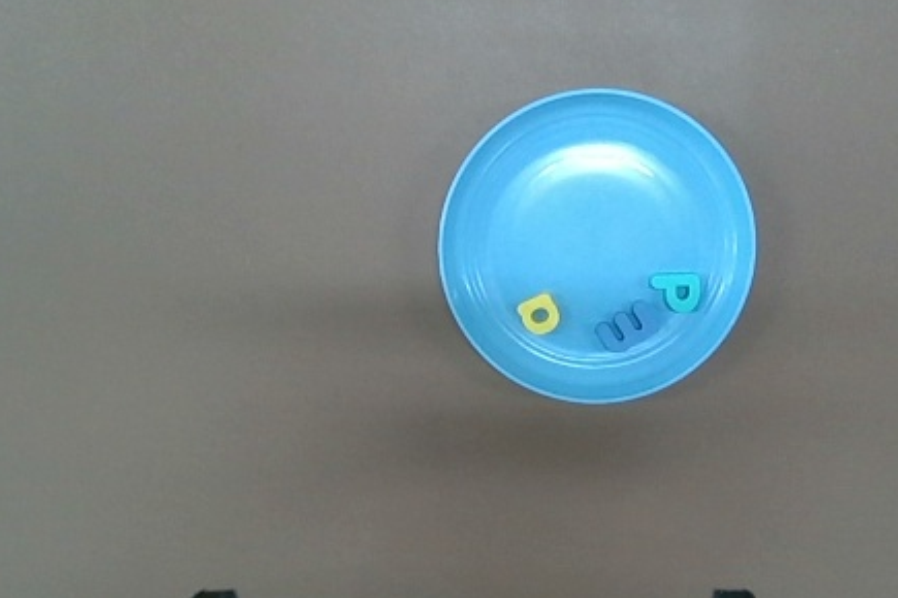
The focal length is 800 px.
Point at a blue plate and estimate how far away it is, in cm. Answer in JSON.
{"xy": [597, 225], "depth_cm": 51.5}
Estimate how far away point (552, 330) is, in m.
0.526
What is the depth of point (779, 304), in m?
0.527
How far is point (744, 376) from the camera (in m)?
0.537
